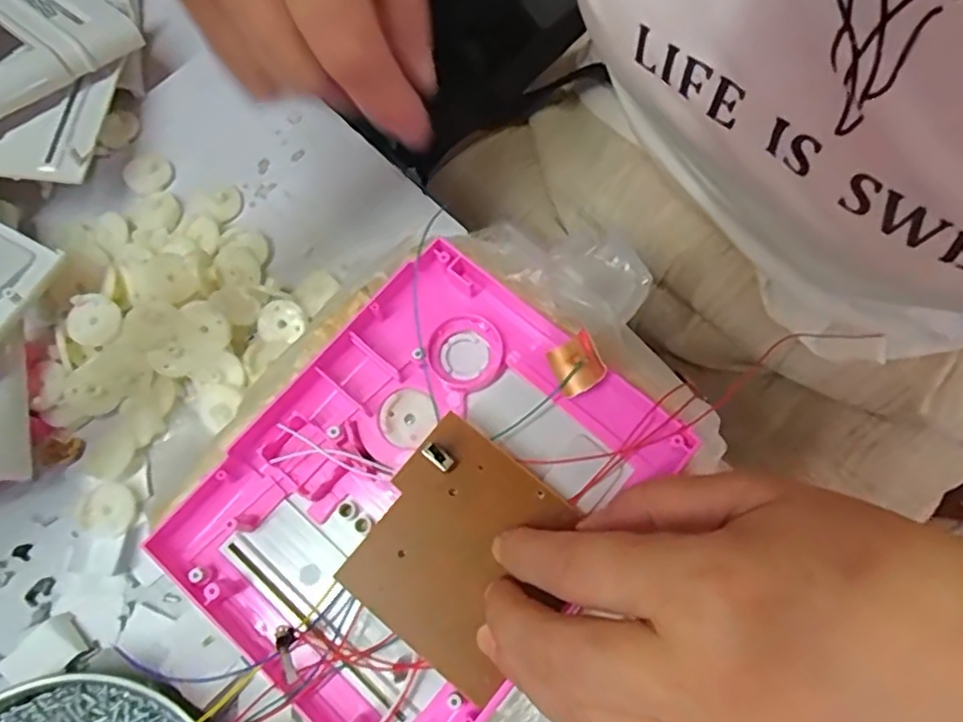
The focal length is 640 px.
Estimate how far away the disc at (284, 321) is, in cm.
30.0
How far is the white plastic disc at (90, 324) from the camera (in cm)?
28.7
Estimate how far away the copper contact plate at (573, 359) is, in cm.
24.3
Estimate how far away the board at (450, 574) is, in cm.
22.9
